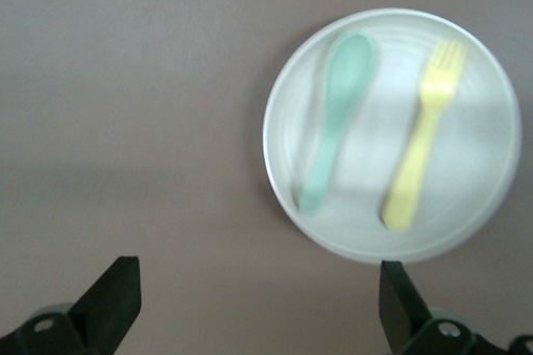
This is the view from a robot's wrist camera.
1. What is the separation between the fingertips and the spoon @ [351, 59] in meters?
about 0.206 metres
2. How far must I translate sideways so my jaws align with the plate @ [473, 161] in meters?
right 0.168 metres
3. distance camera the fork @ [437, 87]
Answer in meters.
about 0.330 metres
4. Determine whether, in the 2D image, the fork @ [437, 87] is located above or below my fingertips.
above
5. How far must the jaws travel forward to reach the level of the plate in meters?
about 0.180 metres
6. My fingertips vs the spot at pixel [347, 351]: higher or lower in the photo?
higher
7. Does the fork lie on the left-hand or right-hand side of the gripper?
right
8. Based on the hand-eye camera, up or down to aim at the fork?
up
